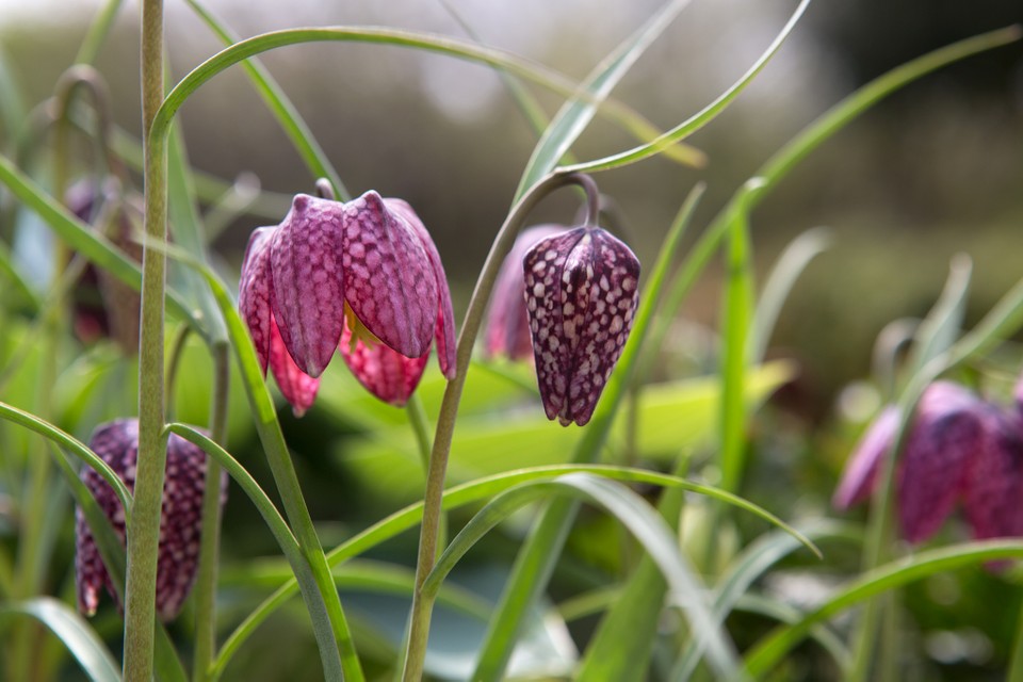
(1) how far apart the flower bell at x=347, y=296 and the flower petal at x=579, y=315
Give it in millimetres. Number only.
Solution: 41
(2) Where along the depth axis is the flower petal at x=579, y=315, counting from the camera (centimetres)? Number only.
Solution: 28.8
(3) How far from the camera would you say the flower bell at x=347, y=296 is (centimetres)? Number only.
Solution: 28.6
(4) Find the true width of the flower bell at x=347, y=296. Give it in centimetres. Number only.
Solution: 3.9
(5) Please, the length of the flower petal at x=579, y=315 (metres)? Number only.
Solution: 0.036
